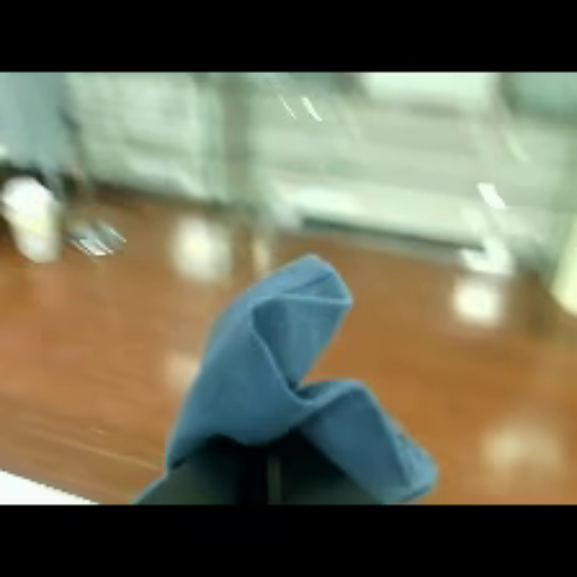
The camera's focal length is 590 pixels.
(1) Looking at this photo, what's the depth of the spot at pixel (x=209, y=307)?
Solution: Along the camera's viewing axis, the spot at pixel (x=209, y=307) is 46.5 in out.
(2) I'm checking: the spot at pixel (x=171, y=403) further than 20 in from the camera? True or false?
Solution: true
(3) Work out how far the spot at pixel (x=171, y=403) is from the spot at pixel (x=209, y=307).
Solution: distance from the spot at pixel (x=171, y=403) to the spot at pixel (x=209, y=307) is roughly 10.7 in
